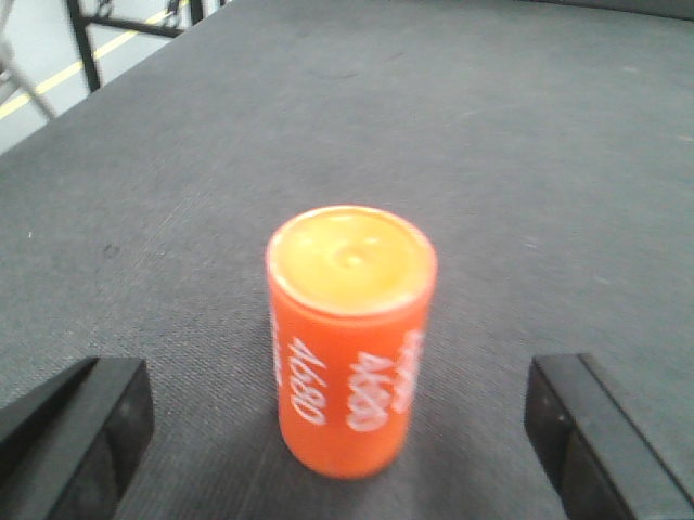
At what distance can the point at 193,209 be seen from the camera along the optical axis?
270mm

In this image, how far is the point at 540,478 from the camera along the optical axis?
176 millimetres

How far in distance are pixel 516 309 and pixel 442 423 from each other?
0.069 metres

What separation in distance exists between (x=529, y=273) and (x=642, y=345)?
0.053 m

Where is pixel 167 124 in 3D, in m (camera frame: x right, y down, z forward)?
(-0.104, -0.070, 0.333)

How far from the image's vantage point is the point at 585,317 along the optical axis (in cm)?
23.1

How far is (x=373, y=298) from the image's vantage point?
0.124m

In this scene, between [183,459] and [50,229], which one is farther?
[50,229]

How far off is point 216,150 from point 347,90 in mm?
118

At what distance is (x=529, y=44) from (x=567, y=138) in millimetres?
161

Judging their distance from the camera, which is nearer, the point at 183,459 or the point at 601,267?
the point at 183,459

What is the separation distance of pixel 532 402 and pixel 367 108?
0.926ft

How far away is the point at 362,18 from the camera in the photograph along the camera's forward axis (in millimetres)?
495

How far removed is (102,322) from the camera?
212mm

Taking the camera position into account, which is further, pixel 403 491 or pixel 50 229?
pixel 50 229

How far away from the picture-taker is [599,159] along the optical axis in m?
0.330

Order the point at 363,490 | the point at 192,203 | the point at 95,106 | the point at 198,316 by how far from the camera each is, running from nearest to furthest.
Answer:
the point at 363,490, the point at 198,316, the point at 192,203, the point at 95,106

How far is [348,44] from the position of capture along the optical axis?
447 millimetres

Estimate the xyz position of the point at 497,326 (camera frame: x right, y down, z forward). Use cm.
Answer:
(6.7, 3.8, 22.4)

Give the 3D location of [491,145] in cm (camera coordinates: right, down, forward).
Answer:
(9.7, -5.6, 33.5)

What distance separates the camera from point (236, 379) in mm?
192

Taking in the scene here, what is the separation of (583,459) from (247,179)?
0.769ft

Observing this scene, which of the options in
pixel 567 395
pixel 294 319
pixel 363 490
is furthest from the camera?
pixel 363 490
